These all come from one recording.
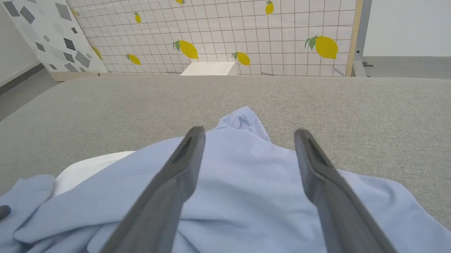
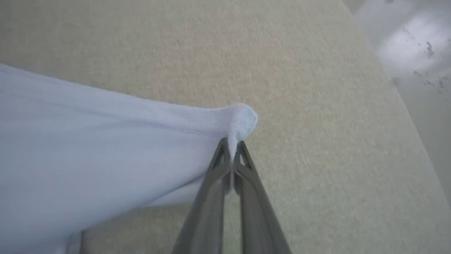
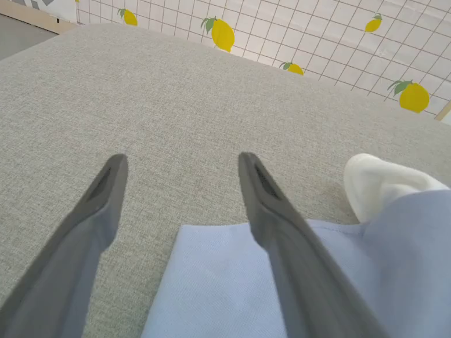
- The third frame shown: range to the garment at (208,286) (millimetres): 177
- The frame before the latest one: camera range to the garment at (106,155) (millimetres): 134
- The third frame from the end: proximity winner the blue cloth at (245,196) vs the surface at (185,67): blue cloth at (245,196)
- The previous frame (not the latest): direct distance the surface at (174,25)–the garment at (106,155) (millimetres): 155
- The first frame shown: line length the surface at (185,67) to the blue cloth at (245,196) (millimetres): 1001
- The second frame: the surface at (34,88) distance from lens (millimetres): 141
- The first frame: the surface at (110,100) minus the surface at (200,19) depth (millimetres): -452
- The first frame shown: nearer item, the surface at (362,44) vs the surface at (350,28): surface at (350,28)
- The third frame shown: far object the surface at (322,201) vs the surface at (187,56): surface at (187,56)
